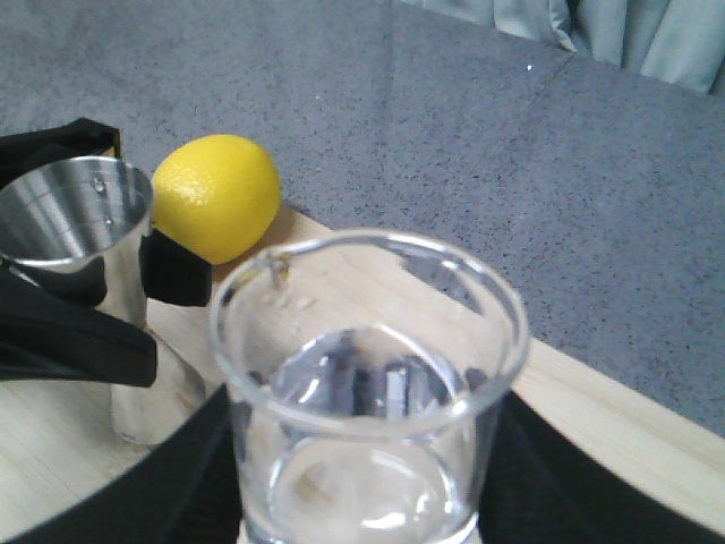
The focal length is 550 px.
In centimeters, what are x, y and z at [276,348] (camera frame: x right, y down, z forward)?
(-2.3, 2.2, 13.9)

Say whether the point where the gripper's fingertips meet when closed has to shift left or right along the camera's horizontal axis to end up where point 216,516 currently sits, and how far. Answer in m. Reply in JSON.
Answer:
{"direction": "left", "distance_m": 0.020}

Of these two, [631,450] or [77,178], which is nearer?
[77,178]

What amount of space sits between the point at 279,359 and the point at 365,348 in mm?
23

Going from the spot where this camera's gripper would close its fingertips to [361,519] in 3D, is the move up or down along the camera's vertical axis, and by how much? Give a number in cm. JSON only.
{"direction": "down", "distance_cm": 2.1}

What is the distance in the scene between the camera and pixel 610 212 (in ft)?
1.236

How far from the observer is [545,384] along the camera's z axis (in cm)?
27.1

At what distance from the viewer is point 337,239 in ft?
0.727

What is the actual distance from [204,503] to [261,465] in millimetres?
28

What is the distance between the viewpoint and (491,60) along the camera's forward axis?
503 mm

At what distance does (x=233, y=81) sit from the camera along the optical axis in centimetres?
47.8

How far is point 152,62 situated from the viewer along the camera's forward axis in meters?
0.495

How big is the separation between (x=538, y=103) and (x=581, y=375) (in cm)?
26.5

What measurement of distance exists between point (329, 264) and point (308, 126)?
0.270 meters

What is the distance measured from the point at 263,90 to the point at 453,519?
1.373 feet

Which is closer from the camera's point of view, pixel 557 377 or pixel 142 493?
pixel 142 493

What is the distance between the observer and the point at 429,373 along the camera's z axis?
0.474 ft

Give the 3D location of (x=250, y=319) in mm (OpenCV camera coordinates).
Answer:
(-28, 14, 134)

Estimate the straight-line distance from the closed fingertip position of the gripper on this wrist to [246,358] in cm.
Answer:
3.2

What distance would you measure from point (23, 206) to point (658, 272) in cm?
33.2

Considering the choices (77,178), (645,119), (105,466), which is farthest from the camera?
(645,119)

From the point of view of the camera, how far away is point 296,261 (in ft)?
0.635

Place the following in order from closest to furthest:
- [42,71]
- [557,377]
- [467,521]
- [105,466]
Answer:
[467,521] → [105,466] → [557,377] → [42,71]

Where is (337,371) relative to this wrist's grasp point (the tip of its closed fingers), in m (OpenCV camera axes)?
(-0.008, -0.004, 0.022)

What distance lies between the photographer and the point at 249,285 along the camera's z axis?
14.0 cm

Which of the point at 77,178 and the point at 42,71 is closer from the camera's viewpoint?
the point at 77,178

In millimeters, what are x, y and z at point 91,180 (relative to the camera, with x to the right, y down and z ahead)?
(-88, -25, 179)
